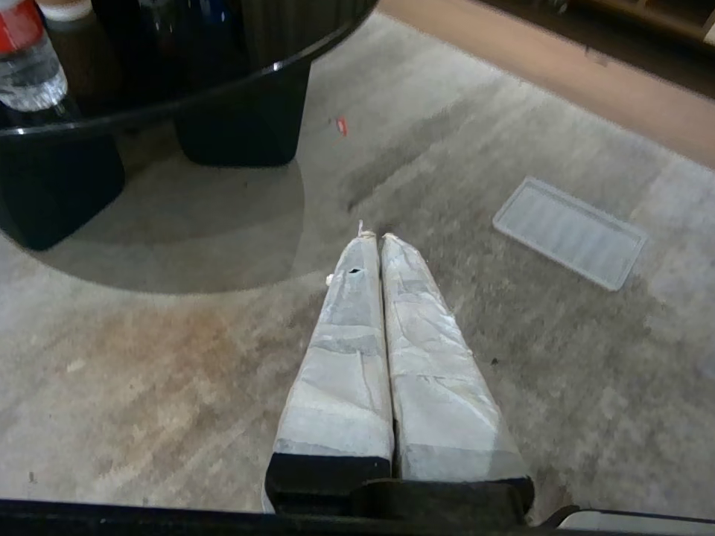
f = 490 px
[request] need distance pixel (648, 362) to pixel (80, 122)
[A] 191.3 centimeters
[B] 93.4 centimeters
[reply] B
[request] What's the depth to pixel (634, 511)?
[A] 70.2 centimeters
[B] 39.8 centimeters
[reply] A
[request] What's the z-distance of pixel (112, 33) from the camera?
[A] 82.1 centimeters
[B] 57.6 centimeters
[C] 40.5 centimeters
[D] 28.4 centimeters
[reply] B
[request] What depth would a depth sensor at the camera report for pixel (418, 74)?
[A] 137.8 centimeters
[B] 73.6 centimeters
[reply] A
[request] What's the z-distance of pixel (648, 362) from the camera?
[A] 86.6 centimeters
[B] 54.0 centimeters
[reply] A
[request] What's the camera's distance to pixel (80, 122)?
[A] 130.1 centimeters
[B] 46.7 centimeters
[C] 78.0 centimeters
[D] 217.0 centimeters
[reply] B
[request] distance from camera to pixel (488, 122)?
[A] 62.6 centimeters
[B] 125.7 centimeters
[reply] B
[request] Pixel (74, 228) — depth?
[A] 179.1 centimeters
[B] 93.1 centimeters
[reply] B
